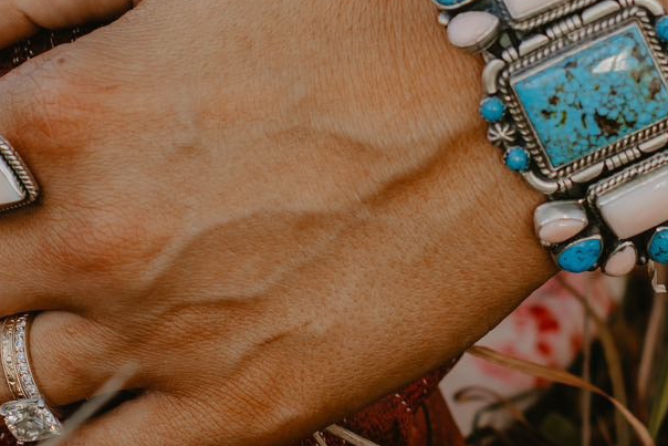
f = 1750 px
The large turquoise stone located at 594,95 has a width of 2.8cm.
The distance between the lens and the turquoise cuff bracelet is 35.0cm.
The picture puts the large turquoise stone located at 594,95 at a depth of 35.0cm.
